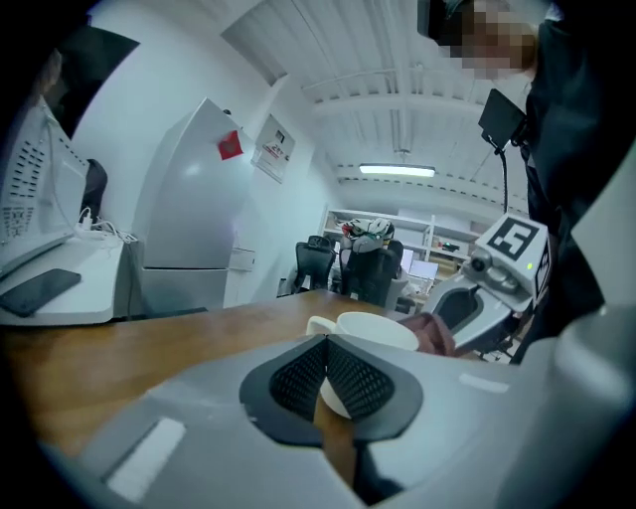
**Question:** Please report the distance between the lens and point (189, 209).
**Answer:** It's about 0.6 meters away.

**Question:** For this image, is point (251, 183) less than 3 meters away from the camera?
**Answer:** yep

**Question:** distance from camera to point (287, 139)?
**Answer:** It's 1.4 meters away.

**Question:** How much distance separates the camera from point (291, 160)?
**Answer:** About 1.6 meters.

